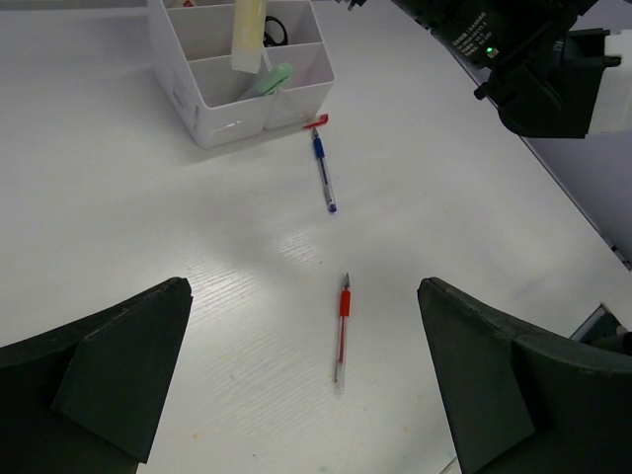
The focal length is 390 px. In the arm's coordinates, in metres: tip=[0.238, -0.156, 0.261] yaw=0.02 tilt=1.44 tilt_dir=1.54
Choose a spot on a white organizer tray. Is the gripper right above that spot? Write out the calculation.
White organizer tray: at (192, 37)
Where the gripper would land: (221, 393)
Gap right in the picture ≈ -0.091 m
Gap up in the picture ≈ 0.359 m
Picture right, in the arm's axes = (cos(yaw), sin(yaw)) = (cos(0.02), sin(0.02)) = (1.000, 0.020)
Picture up, in the arm's axes = (-sin(yaw), cos(yaw)) = (-0.020, 1.000)
Move = gap right × picture right + gap up × picture up = -0.091 × (1.000, 0.020) + 0.359 × (-0.020, 1.000) = (-0.098, 0.357) m
New position = tip + move = (0.238, -0.156) + (-0.098, 0.357) = (0.140, 0.201) m
Distance to move = √((-0.098)² + 0.357²) = 0.370 m
Lined up (within 0.02 m)? 0.370 ≥ 0.02, so no
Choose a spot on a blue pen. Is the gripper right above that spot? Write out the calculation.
Blue pen: at (319, 150)
Where the gripper would land: (221, 393)
Gap right in the picture ≈ 0.090 m
Gap up in the picture ≈ 0.314 m
Picture right, in the arm's axes = (cos(yaw), sin(yaw)) = (cos(0.02), sin(0.02)) = (1.000, 0.020)
Picture up, in the arm's axes = (-sin(yaw), cos(yaw)) = (-0.020, 1.000)
Move = gap right × picture right + gap up × picture up = 0.090 × (1.000, 0.020) + 0.314 × (-0.020, 1.000) = (0.084, 0.316) m
New position = tip + move = (0.238, -0.156) + (0.084, 0.316) = (0.322, 0.160) m
Distance to move = √(0.084² + 0.316²) = 0.327 m
Lined up (within 0.02 m)? 0.327 ≥ 0.02, so no
